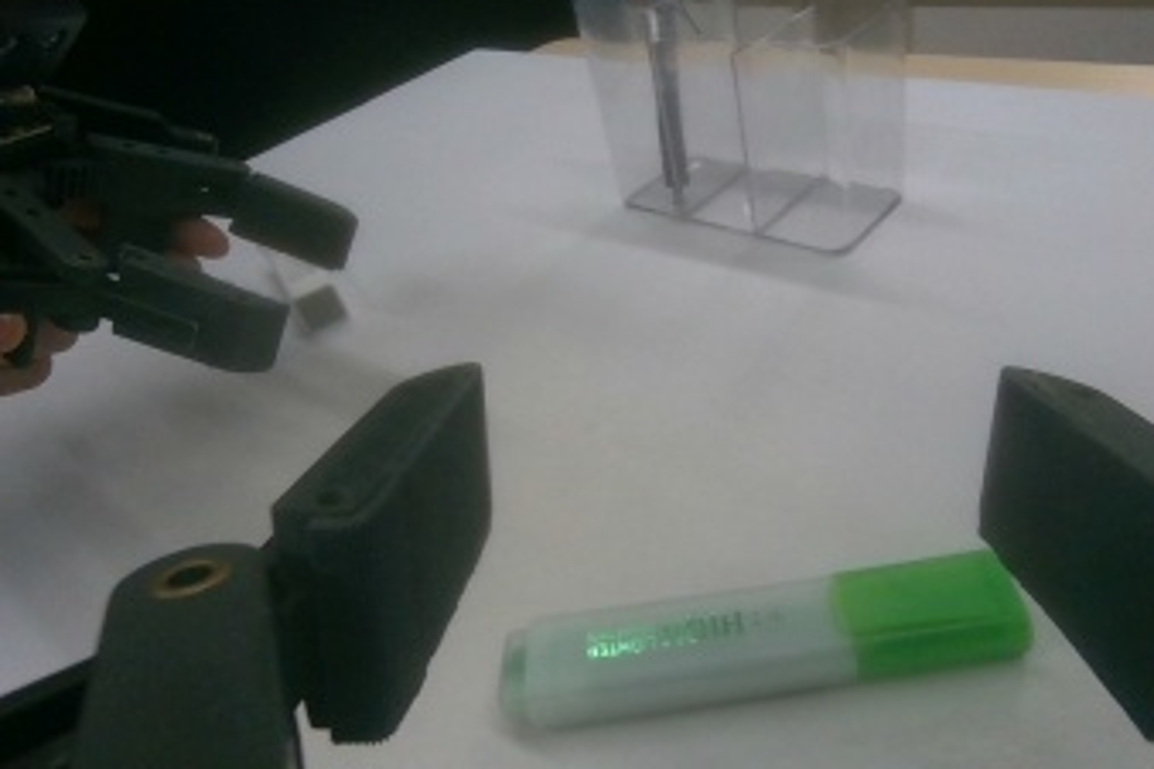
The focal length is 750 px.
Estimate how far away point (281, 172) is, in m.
0.50
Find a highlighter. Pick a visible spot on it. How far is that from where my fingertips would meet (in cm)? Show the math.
Where the fingertips would meet: at (726, 402), depth ~ 11.2 cm
Highlighter: at (923, 616), depth ~ 16.4 cm
Ahead = object depth - fingertip depth = 16.4 - 11.2 = 5.2 cm
Right of the fingertips ~ 4.8 cm
Down from the fingertips ~ 5.0 cm
Total distance = sqrt(ahead**2 + right**2 + down**2) = sqrt(5.2**2 + 4.8**2 + 5.0**2) = 8.7 cm
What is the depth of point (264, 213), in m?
0.27
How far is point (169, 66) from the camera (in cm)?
99.0
